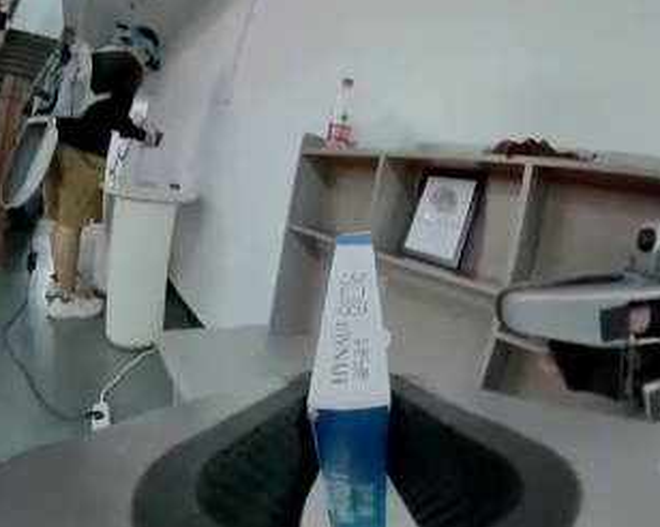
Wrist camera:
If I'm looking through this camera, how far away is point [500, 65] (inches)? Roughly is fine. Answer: Depth: 22 in.
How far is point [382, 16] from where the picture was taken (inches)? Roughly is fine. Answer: I'd estimate 32 in.
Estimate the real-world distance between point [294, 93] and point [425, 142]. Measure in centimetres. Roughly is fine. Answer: Approximately 67 cm.
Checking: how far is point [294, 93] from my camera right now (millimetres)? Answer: 1145 mm, roughly.
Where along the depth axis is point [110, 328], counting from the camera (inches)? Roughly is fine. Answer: 56 in, roughly.
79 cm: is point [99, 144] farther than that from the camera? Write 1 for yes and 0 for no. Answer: 1
